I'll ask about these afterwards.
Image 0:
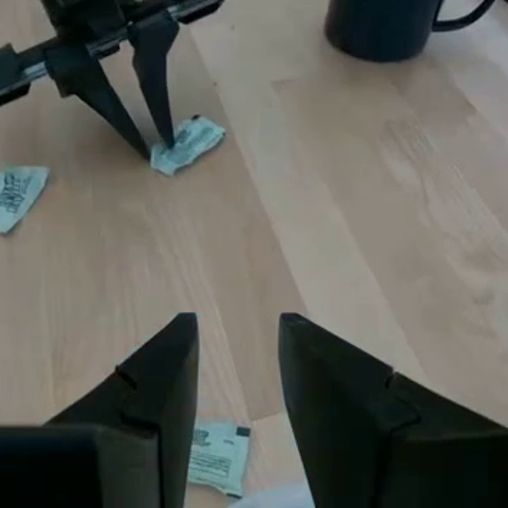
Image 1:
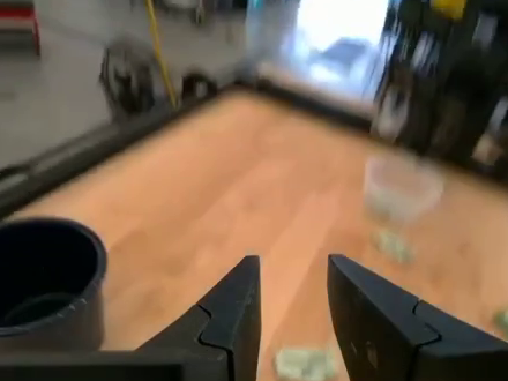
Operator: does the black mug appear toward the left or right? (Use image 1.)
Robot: left
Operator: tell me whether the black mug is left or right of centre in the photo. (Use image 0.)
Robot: right
